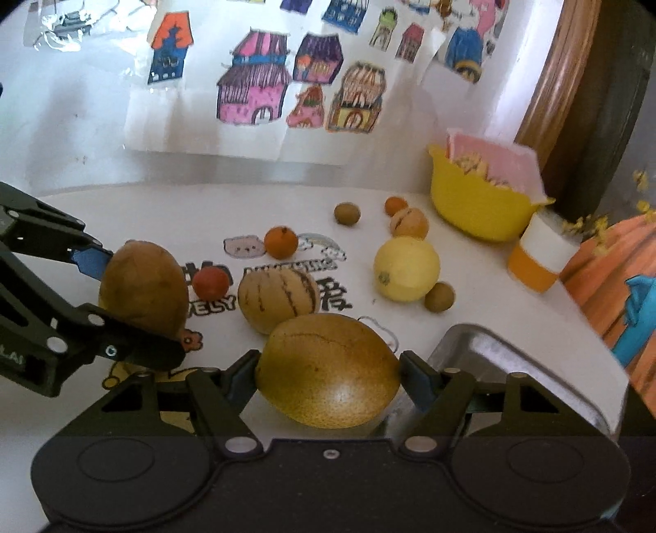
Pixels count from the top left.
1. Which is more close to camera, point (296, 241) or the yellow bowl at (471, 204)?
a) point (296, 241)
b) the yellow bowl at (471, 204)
a
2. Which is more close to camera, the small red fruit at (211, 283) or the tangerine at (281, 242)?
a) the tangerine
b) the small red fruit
b
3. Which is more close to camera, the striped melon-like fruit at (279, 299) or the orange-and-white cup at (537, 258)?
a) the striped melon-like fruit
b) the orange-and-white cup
a
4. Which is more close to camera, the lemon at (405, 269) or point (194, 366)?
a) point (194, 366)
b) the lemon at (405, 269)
a
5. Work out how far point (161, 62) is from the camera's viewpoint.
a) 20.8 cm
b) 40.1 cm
a
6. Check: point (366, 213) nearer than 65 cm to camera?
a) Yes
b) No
a
